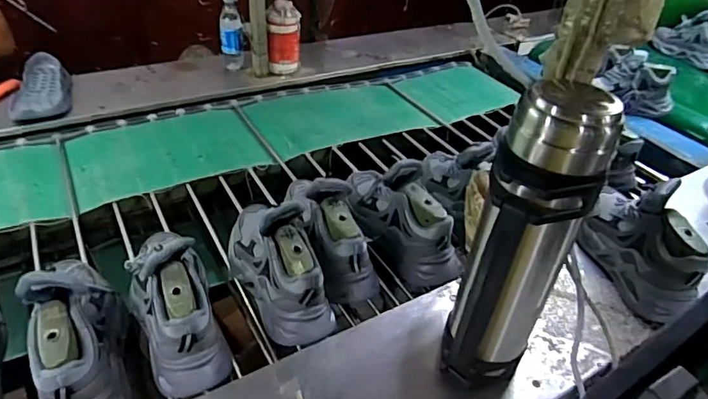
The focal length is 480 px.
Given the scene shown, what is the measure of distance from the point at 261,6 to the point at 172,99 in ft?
1.088

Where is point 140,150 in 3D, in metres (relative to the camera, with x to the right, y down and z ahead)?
(-0.482, -0.111, 1.107)

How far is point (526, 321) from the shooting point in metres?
0.625

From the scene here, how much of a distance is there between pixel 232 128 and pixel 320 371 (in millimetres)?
736

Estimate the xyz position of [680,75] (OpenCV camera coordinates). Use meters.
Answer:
(1.253, -0.474, 1.843)

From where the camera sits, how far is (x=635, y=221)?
2.660 ft

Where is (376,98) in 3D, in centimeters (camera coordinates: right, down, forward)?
(6.5, -29.6, 142.6)

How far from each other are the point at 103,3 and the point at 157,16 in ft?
0.781

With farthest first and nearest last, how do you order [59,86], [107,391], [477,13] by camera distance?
[59,86] > [107,391] > [477,13]

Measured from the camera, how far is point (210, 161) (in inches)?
42.73

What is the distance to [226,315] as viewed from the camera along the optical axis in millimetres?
1342

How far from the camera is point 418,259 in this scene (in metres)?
0.839

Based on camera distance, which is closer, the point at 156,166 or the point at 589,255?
the point at 589,255

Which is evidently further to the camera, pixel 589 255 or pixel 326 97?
pixel 326 97

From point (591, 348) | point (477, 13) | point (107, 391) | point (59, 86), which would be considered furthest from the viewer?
point (59, 86)

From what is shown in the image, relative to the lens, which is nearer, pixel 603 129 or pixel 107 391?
pixel 603 129

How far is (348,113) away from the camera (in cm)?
133.5

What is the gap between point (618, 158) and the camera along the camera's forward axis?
105.7 centimetres

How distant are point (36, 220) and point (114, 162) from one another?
8.41 inches

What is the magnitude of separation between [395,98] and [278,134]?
1.333 feet

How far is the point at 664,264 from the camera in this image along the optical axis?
29.62 inches

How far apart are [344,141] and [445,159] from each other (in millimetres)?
286

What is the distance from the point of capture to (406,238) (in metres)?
0.840
